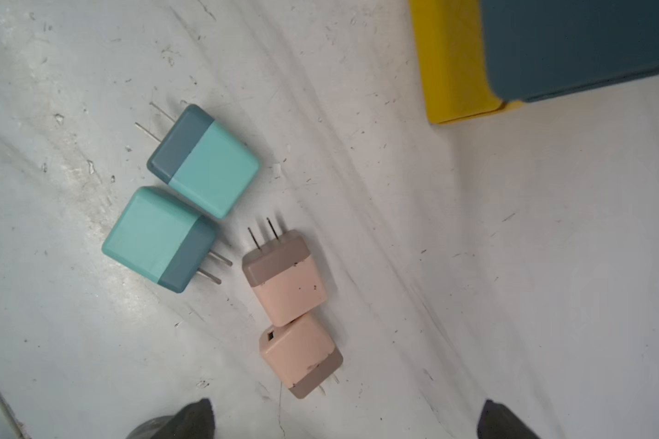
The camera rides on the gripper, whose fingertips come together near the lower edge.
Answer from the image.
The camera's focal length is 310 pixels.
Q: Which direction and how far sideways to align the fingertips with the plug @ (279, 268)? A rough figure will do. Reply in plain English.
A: From here, 4 cm to the left.
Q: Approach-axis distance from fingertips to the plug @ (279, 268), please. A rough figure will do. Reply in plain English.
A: Still 10 cm.
